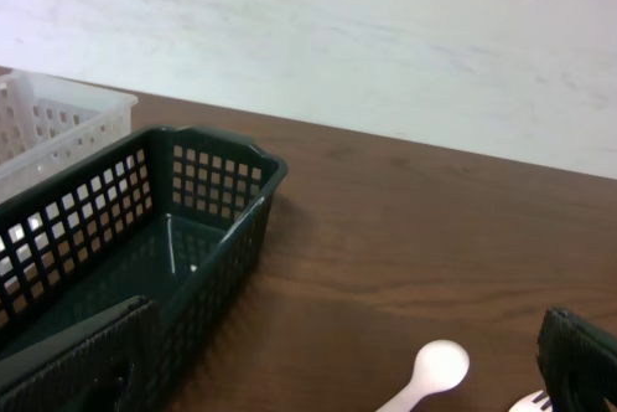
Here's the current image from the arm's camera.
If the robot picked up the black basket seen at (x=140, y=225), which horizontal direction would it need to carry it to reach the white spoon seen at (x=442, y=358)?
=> right
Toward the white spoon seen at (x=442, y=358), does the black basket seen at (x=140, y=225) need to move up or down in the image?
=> down
